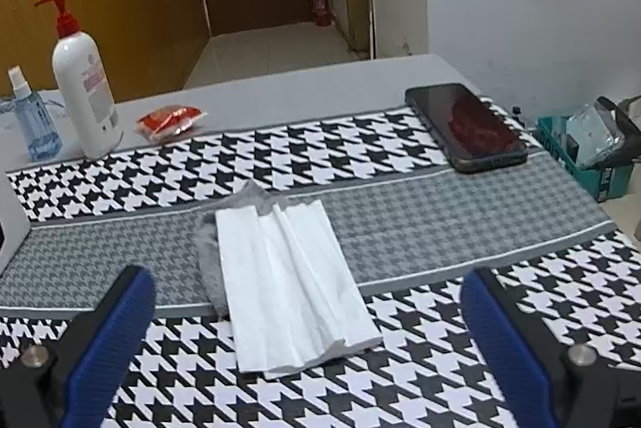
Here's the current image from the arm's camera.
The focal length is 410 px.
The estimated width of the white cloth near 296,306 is 7.7 centimeters.
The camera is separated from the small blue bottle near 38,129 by 44.9 centimeters.
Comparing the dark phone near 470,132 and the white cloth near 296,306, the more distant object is the dark phone.
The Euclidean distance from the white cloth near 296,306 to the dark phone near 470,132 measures 24.4 centimeters.
